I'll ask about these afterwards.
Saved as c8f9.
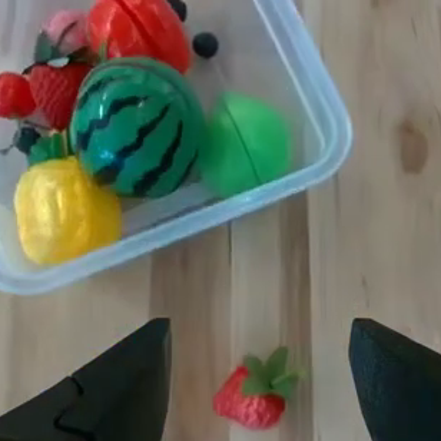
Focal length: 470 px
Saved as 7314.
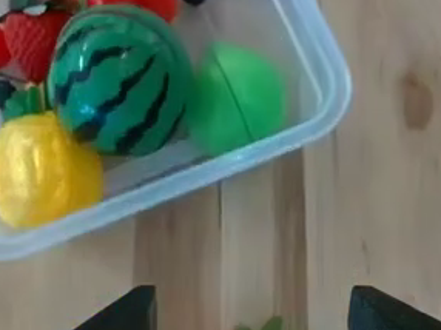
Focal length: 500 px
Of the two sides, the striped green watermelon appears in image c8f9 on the left.
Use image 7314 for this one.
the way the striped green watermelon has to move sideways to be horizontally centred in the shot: right.
